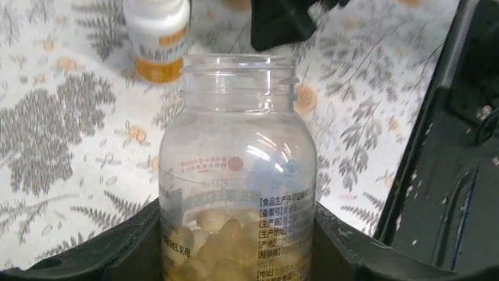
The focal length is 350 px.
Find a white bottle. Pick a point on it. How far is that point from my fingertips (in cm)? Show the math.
Where the fingertips would meet: at (236, 201), depth ≈ 14.9 cm
White bottle: at (156, 6), depth ≈ 23.6 cm
Forward = object depth - fingertip depth = 23.6 - 14.9 = 8.7 cm
Right of the fingertips ≈ -5.7 cm
Down from the fingertips ≈ -12.3 cm
Distance = √(forward² + right² + down²) = √(8.7² + (-5.7)² + (-12.3)²) = 16.1 cm
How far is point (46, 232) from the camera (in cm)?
26.4
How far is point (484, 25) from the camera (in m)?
0.421
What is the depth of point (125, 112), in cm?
31.0
